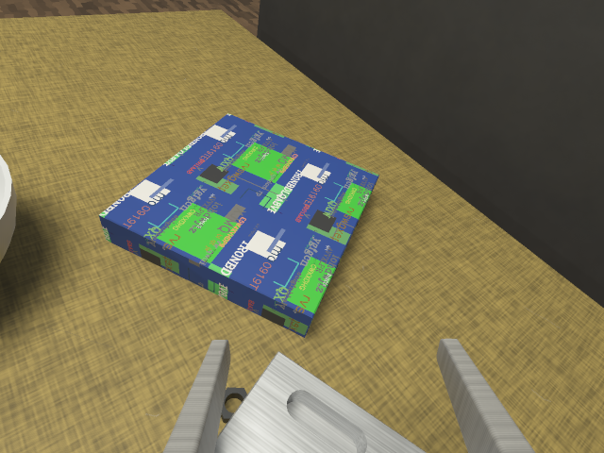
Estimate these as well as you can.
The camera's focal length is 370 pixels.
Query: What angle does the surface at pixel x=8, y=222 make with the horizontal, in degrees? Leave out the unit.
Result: 80
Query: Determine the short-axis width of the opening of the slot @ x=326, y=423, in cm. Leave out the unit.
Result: 1.2
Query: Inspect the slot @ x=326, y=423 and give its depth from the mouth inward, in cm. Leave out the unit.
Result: 1.4
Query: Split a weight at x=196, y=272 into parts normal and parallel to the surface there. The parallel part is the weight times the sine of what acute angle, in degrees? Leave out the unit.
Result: 90
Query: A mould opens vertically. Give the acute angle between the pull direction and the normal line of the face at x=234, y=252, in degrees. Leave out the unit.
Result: 0
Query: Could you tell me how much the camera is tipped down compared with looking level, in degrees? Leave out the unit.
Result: 46
